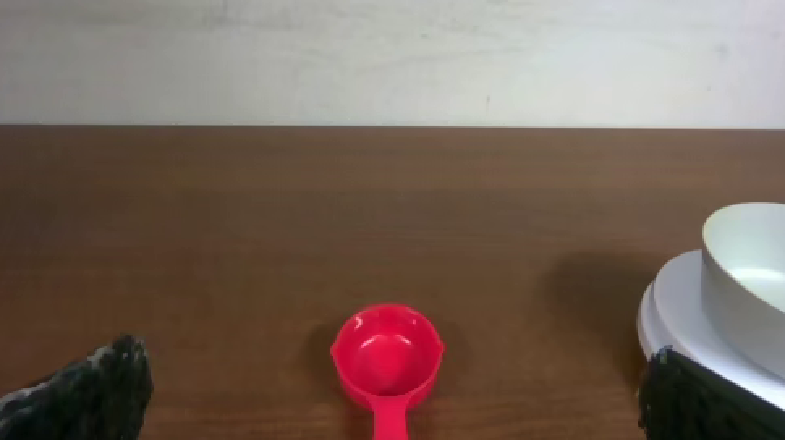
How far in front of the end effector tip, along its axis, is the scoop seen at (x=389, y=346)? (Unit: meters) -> I'd say 0.165 meters.
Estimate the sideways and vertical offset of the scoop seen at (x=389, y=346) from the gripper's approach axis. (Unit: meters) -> It's 0.009 meters to the left and 0.146 meters down.
